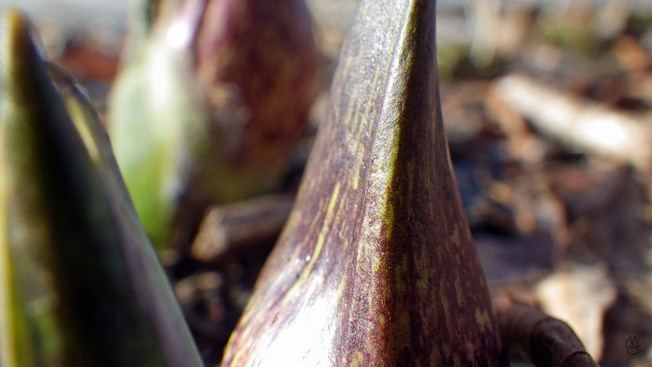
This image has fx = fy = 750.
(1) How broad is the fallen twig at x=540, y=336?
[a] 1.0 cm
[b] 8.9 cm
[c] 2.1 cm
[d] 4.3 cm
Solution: [a]
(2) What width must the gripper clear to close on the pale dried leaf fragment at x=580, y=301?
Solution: 2.4 cm
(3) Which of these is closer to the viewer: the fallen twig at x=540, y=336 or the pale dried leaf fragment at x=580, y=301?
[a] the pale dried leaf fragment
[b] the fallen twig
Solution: [b]
